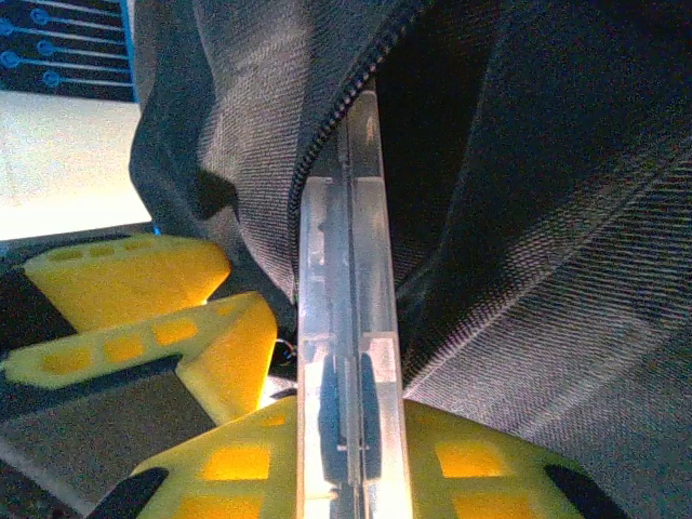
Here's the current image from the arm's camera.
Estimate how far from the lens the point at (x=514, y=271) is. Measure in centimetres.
9.9
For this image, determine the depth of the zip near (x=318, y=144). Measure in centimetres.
9.0
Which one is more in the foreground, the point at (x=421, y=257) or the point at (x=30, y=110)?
point at (x=421, y=257)
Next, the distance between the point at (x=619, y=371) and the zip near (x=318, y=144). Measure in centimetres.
8.3
